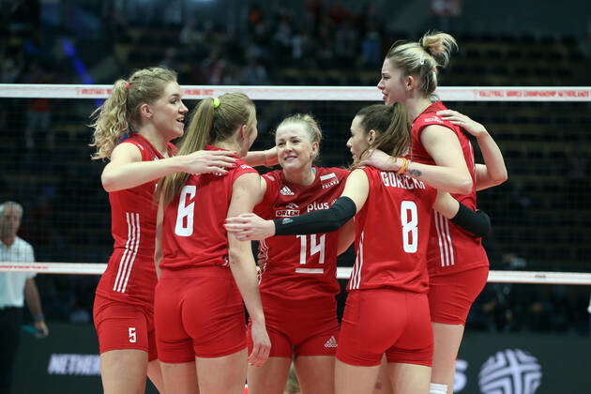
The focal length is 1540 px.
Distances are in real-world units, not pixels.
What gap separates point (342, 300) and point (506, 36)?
19.4 meters

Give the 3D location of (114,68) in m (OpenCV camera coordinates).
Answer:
(-4.18, -2.96, 35.59)

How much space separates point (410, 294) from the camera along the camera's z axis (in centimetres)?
834

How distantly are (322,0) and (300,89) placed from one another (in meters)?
27.5

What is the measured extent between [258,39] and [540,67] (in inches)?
265

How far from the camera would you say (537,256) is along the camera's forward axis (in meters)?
25.6

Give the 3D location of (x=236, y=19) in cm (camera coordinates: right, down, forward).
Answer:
(-154, -467, 4037)

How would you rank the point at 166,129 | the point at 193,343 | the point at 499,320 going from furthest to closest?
the point at 499,320
the point at 166,129
the point at 193,343

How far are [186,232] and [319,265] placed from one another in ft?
3.95

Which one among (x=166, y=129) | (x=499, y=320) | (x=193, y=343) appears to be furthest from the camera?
(x=499, y=320)

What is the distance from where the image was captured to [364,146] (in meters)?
8.96

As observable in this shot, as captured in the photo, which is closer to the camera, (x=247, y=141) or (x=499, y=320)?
(x=247, y=141)

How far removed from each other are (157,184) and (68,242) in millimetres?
16619

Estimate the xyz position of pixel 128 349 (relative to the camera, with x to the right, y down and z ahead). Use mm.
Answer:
(-950, 865, 8727)

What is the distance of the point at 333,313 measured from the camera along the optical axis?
9.27 metres

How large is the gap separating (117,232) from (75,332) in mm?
8019

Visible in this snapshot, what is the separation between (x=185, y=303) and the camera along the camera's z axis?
7961mm

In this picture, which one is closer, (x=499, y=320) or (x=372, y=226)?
(x=372, y=226)

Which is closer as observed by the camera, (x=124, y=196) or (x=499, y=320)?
(x=124, y=196)

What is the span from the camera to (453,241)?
30.1ft

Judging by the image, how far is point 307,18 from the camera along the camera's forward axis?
38.7m

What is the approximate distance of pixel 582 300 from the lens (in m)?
23.6

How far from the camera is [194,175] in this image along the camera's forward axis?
8.41m
